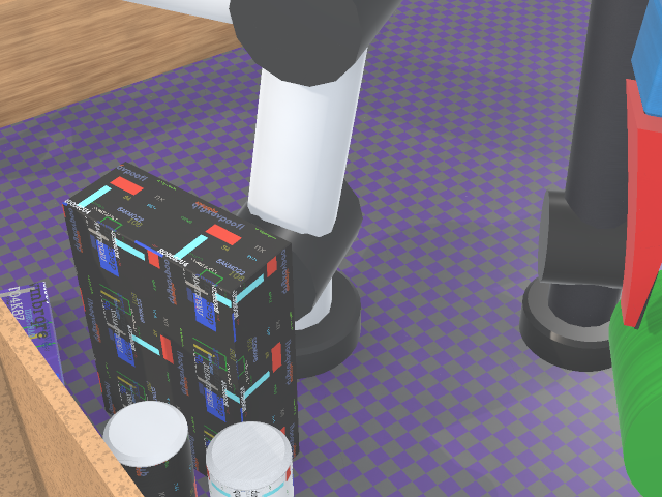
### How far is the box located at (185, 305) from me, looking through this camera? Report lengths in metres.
0.696

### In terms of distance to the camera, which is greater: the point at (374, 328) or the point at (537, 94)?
point at (537, 94)

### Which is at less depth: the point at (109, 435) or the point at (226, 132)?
point at (109, 435)

